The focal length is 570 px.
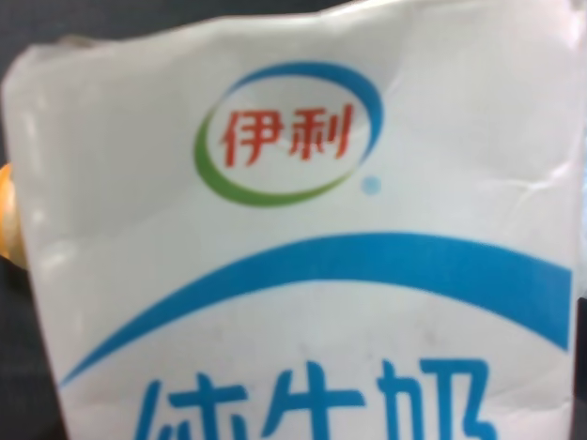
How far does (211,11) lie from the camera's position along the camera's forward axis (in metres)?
0.411

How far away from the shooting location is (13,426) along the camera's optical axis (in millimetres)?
270

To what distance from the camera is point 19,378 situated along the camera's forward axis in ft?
0.917

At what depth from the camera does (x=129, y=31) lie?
39.1 cm

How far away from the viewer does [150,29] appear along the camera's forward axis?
39.5 cm

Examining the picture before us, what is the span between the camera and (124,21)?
39.5 centimetres

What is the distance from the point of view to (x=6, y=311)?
292mm

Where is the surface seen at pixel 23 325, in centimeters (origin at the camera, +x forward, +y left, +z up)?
(29.1, 13.5, -5.3)

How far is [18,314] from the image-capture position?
29.3cm

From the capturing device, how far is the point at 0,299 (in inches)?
11.60

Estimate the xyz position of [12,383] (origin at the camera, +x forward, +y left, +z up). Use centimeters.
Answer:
(27.8, 13.5, -7.9)
